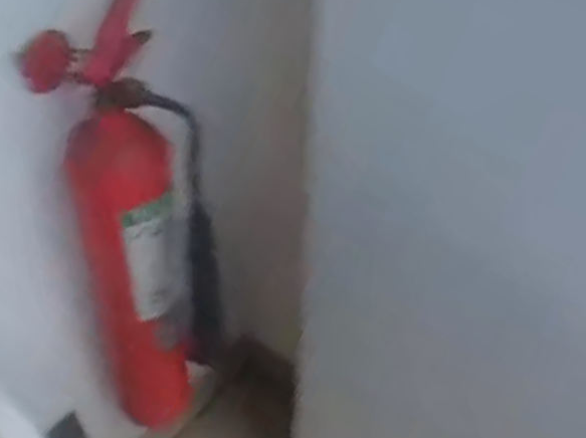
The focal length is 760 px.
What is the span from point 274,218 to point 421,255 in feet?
1.005

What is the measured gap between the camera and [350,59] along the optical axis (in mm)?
701

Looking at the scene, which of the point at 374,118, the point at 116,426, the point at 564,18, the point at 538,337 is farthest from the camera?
the point at 116,426

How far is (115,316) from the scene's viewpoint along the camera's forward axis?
0.954m

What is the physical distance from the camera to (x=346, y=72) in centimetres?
71.5

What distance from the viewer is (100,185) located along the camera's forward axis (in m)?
0.778

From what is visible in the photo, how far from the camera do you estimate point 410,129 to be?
730mm

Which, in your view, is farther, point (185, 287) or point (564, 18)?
point (185, 287)

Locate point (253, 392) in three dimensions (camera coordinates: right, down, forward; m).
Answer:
(-0.071, 0.316, 1.377)

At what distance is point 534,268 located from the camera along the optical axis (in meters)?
0.785

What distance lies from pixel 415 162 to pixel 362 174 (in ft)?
0.220

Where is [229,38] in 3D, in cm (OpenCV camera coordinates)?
(-6.9, -19.7, 82.9)

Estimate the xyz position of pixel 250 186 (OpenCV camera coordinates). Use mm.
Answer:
(-59, -45, 1050)

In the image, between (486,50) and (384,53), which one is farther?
(384,53)

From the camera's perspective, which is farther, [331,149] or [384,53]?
[331,149]

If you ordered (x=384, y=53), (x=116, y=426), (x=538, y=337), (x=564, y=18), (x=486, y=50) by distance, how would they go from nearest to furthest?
(x=564, y=18) < (x=486, y=50) < (x=384, y=53) < (x=538, y=337) < (x=116, y=426)

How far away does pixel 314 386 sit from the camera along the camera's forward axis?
1017 millimetres

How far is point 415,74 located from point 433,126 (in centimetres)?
6.1

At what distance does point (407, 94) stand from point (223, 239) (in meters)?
0.526

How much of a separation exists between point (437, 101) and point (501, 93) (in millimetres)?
64

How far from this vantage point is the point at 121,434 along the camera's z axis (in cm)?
121.7

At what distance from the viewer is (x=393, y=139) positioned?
2.462ft

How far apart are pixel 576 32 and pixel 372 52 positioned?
0.194m
